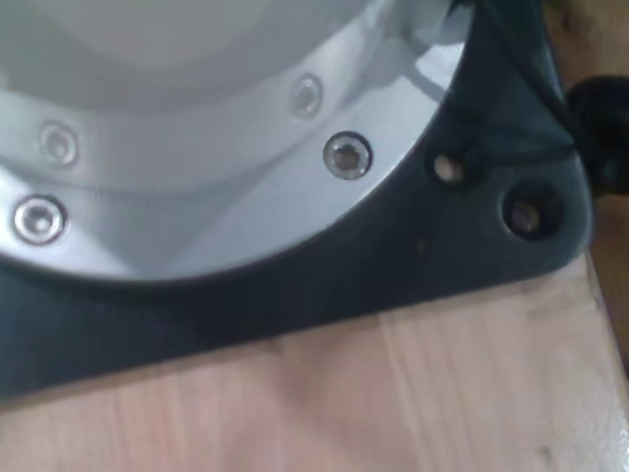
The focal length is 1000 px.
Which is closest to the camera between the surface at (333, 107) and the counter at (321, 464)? It looks like the surface at (333, 107) is nearer.
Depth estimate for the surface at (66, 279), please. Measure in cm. Maybe 17.1 cm.
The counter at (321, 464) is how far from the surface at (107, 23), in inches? It comes to 4.5 in.
